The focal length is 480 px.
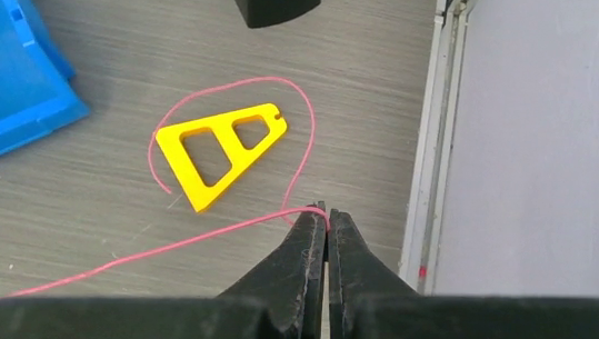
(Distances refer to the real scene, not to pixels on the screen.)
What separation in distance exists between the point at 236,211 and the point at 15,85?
27.0 cm

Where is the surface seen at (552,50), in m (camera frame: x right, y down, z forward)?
(0.190, -0.089, 0.344)

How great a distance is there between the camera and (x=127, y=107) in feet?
1.733

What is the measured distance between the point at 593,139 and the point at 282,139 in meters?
0.318

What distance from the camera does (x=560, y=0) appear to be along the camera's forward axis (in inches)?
13.66

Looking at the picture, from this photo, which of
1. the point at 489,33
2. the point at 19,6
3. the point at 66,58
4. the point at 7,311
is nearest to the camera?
the point at 7,311

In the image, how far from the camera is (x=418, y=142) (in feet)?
1.745

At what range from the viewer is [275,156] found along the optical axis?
1.709ft

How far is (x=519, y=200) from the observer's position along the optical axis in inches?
13.78

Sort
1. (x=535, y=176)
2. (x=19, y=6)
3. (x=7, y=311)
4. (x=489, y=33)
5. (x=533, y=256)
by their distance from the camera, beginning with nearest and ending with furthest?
(x=7, y=311)
(x=533, y=256)
(x=535, y=176)
(x=19, y=6)
(x=489, y=33)

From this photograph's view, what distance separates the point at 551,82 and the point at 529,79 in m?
0.037

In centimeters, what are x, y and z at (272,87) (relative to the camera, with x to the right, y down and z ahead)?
(-2.9, -9.2, 54.1)

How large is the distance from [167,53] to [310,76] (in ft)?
0.530

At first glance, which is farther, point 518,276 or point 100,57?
point 100,57

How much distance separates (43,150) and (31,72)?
88 mm

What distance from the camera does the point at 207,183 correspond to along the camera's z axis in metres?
0.505

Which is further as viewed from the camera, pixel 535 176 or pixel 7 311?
pixel 535 176

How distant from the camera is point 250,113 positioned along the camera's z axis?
515 millimetres

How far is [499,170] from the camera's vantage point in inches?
15.53

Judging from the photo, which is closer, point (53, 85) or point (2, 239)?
point (53, 85)

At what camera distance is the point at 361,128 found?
0.533 metres

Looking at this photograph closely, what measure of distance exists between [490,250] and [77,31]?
48.7 centimetres

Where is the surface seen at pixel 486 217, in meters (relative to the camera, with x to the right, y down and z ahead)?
(0.160, 0.041, 0.399)
